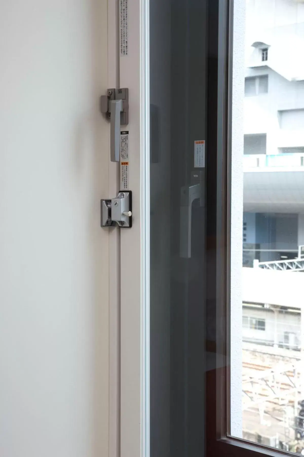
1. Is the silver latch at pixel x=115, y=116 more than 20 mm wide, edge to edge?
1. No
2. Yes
2.
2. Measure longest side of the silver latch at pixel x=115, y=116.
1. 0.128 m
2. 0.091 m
1.
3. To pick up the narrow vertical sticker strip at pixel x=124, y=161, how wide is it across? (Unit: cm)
1.5 cm
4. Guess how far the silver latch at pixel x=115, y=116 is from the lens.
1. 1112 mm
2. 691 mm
1.
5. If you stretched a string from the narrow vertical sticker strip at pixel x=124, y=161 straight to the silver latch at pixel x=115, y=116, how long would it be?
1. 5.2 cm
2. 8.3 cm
2.
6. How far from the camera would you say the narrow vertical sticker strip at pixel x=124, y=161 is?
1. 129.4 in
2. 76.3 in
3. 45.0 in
3.
